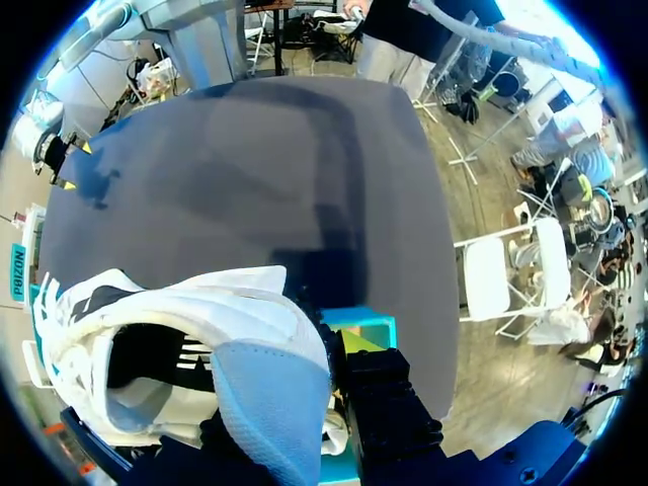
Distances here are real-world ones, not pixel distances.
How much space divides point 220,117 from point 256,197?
0.916 feet

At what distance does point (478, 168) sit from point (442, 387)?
6.242 feet

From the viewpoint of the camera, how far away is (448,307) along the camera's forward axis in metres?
0.399

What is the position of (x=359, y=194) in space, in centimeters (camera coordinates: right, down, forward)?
(7.7, -10.9, 42.6)

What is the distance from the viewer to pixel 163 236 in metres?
0.372

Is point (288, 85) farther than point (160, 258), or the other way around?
point (288, 85)

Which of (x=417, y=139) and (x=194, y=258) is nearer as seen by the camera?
(x=194, y=258)

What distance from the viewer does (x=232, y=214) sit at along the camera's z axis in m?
0.395

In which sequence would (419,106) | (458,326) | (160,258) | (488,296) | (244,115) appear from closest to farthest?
(160,258), (458,326), (244,115), (488,296), (419,106)

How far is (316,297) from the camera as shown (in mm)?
380

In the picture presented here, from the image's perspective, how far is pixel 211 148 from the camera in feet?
1.377

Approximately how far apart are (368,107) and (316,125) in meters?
0.166

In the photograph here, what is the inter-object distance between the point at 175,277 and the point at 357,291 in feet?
1.201

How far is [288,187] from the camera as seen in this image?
415 millimetres

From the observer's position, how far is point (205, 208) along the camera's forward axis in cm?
39.2

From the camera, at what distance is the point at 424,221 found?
1.412ft

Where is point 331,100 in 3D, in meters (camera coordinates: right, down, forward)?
(0.025, -0.395, 0.476)
